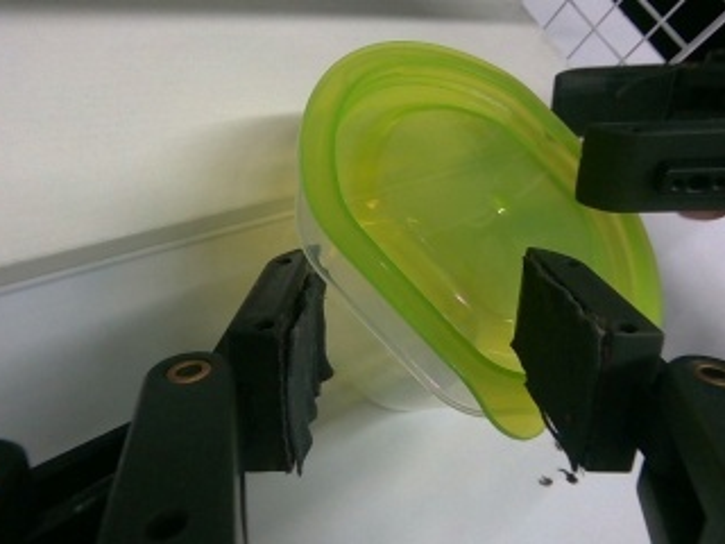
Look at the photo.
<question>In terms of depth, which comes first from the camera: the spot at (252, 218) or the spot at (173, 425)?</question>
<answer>spot at (173, 425)</answer>
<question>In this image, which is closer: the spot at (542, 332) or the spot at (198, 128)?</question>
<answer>spot at (542, 332)</answer>
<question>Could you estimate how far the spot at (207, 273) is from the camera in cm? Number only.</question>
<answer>14.6</answer>
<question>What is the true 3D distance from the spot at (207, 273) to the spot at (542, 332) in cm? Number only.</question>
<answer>9.8</answer>
